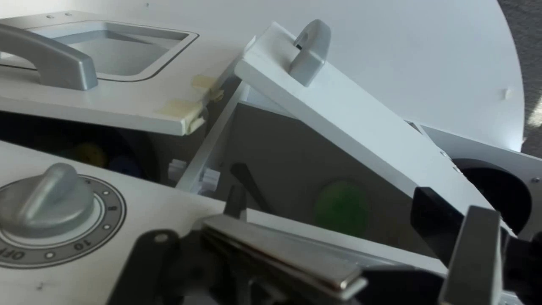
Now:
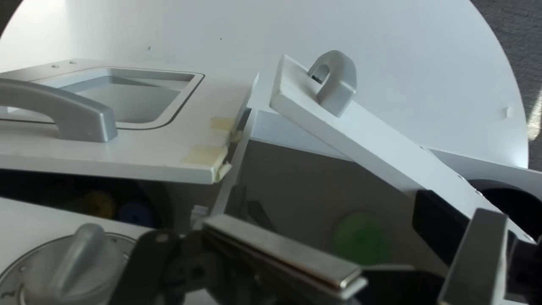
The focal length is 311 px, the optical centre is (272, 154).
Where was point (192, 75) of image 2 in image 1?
[186, 34]
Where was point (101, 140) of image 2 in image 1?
[81, 88]
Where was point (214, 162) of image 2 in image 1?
[186, 115]
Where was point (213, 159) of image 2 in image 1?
[186, 112]
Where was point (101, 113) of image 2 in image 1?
[81, 62]
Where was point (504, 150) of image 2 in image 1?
[499, 132]
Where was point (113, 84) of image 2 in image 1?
[107, 39]
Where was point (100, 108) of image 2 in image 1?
[79, 57]
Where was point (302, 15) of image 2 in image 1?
out of view
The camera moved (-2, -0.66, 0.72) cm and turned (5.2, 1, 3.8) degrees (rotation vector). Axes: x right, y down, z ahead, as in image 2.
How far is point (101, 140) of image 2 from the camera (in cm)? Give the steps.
Match in image 1: (81, 88)
Lens distortion: small
With the camera's turn undone = (81, 88) rotated by (-5.2, -1, -3.8) degrees = (73, 129)
Parallax in x = 73 - 101 = -28 px
Pixels from centre = 73 - 272 = -199 px
Depth = (focal length × move right - pixels from centre × move ahead) / parallax = (311 × (-2) - (-199) × 0.72) / (-28) = (-622 - (-143.28)) / (-28) = -478.72 / (-28) = 17.1 cm
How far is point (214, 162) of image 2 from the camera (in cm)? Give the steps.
Match in image 1: (186, 115)
Lens distortion: small
With the camera's turn undone = (186, 115) rotated by (-5.2, -1, -3.8) degrees = (179, 149)
Parallax in x = 179 - 214 = -35 px
Pixels from centre = 179 - 272 = -93 px
Depth = (focal length × move right - pixels from centre × move ahead) / parallax = (311 × (-2) - (-93) × 0.72) / (-35) = (-622 - (-66.96)) / (-35) = -555.04 / (-35) = 15.9 cm
